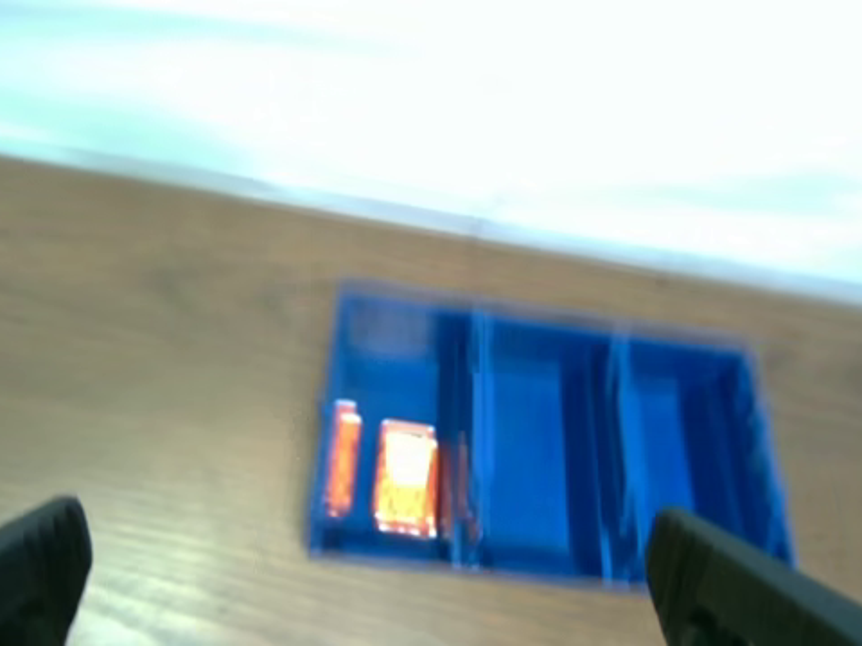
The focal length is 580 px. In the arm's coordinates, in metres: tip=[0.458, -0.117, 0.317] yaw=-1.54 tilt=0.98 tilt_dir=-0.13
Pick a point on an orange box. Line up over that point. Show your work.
Orange box: pixel (406, 460)
Spot straight below the gripper: (269, 605)
Gap right in the image ≈ 0.082 m
Gap up in the image ≈ 0.093 m
Image right, in the arm's axes = (cos(yaw), sin(yaw)) = (cos(-1.54), sin(-1.54)) = (0.031, -1.000)
Image up, in the arm's axes = (-sin(yaw), cos(yaw)) = (1.000, 0.031)
Move = gap right · image right + gap up · image up = 0.082 · (0.031, -1.000) + 0.093 · (1.000, 0.031) = (0.096, -0.079) m
Target = tip + move = (0.458, -0.117) + (0.096, -0.079) = (0.554, -0.196) m
Distance to move = √(0.096² + (-0.079)²) = 0.124 m
Lined up to begin with (within 0.02 m)? 0.124 ≥ 0.02, so no
